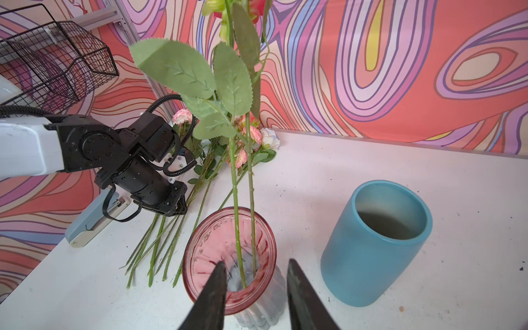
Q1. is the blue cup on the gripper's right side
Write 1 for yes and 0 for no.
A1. 1

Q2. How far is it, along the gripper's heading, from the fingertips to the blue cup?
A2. Approximately 0.062 m.

